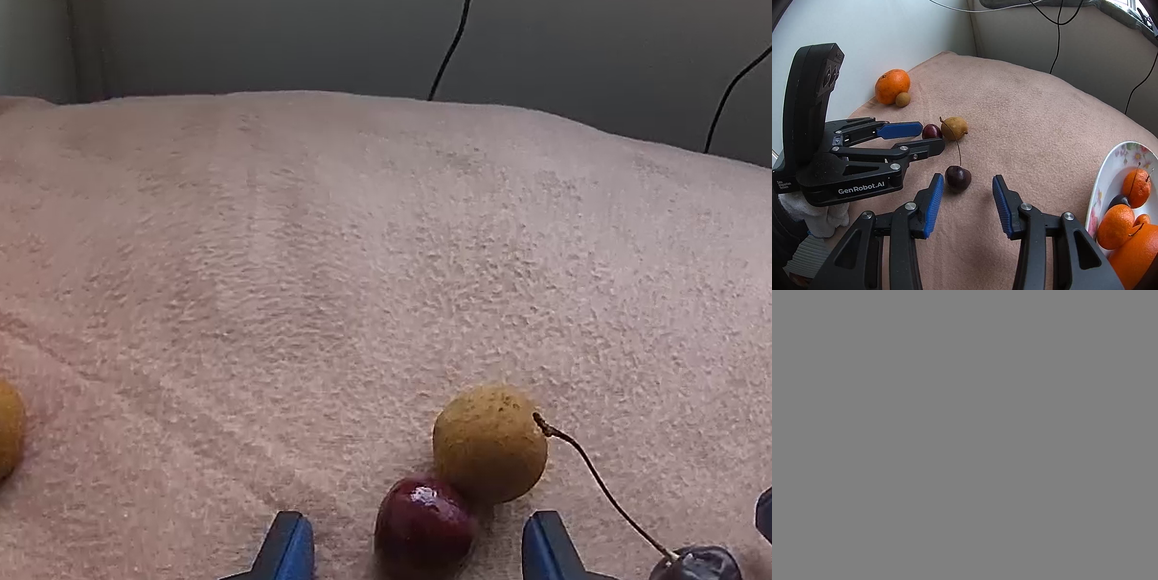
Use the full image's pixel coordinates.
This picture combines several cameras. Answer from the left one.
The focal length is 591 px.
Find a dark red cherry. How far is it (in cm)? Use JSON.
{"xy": [426, 531], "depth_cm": 11.6}
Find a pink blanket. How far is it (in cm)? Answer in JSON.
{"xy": [431, 237], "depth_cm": 19.6}
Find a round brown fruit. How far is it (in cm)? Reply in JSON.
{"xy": [491, 443], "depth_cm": 12.5}
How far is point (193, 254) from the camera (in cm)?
17.4
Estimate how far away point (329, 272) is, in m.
0.176
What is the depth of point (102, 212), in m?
0.181
